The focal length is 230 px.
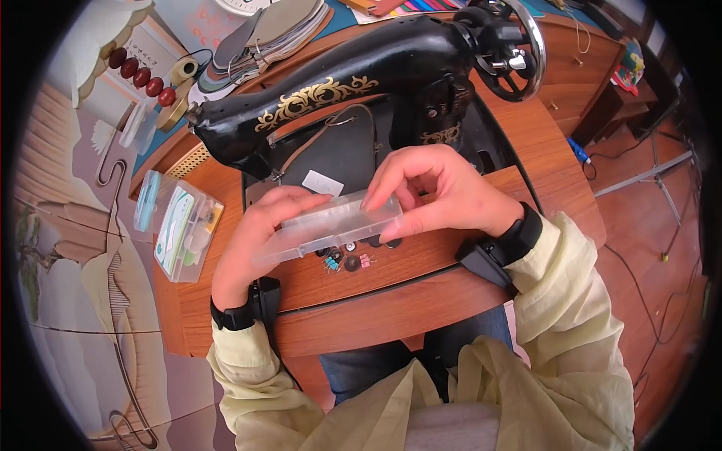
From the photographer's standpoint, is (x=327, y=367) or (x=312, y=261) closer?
(x=312, y=261)

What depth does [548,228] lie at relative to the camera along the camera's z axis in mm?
170

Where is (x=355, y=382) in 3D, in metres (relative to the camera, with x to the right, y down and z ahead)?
(-0.025, 0.333, 0.403)

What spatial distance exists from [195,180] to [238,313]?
36.9 centimetres

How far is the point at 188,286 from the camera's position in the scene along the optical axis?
35.2 cm

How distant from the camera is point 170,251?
0.287 metres

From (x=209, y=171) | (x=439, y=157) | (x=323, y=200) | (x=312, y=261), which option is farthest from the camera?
(x=209, y=171)

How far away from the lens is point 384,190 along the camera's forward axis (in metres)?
0.178

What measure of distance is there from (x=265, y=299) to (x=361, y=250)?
0.450ft

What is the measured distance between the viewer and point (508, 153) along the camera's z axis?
28.5 centimetres

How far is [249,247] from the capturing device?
0.213m

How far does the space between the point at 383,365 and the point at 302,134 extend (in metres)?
0.476

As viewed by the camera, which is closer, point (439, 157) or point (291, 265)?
point (439, 157)

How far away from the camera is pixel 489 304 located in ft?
0.795

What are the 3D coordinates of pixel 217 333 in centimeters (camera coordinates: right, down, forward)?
(-18.3, 13.2, 21.3)

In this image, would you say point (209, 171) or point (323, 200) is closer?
point (323, 200)

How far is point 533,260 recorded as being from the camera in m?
0.174

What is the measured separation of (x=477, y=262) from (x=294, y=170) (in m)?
0.272

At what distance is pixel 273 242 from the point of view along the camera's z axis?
22.6 cm

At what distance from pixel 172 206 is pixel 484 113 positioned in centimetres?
56.1

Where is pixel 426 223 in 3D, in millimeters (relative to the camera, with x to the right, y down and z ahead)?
(46, -1, 175)

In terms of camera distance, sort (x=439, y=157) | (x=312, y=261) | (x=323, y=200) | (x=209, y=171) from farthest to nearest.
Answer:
1. (x=209, y=171)
2. (x=312, y=261)
3. (x=323, y=200)
4. (x=439, y=157)

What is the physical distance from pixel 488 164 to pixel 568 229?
0.166 metres
